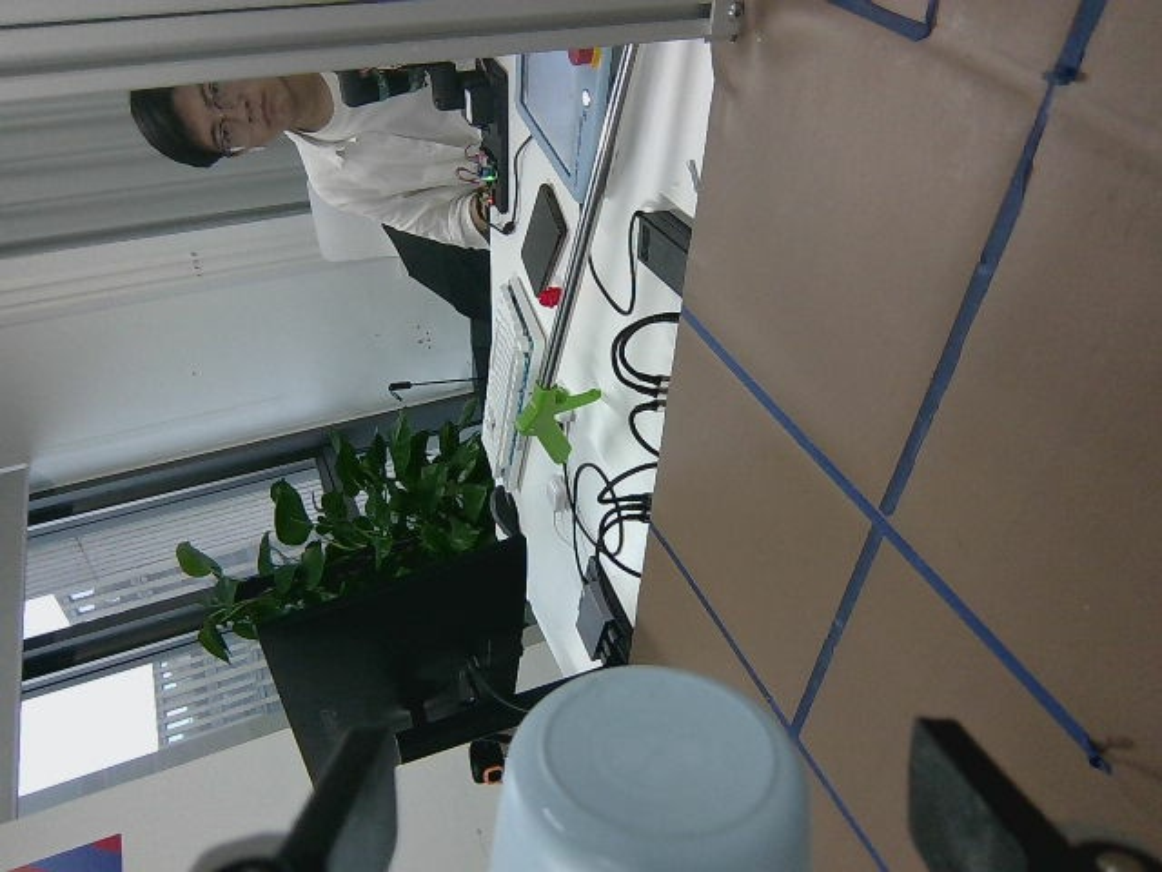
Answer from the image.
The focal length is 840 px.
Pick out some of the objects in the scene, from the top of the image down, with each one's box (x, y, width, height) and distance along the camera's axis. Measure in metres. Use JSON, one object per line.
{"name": "black smartphone", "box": [521, 183, 47, 111], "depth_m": 1.050}
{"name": "black power adapter", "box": [637, 211, 55, 85], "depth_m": 0.744}
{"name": "white keyboard", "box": [481, 276, 64, 214], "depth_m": 1.201}
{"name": "green plastic clamp", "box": [516, 385, 85, 78], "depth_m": 0.981}
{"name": "black computer monitor", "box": [260, 536, 267, 245], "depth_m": 1.039}
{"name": "black power adapter", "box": [576, 558, 58, 107], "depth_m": 1.158}

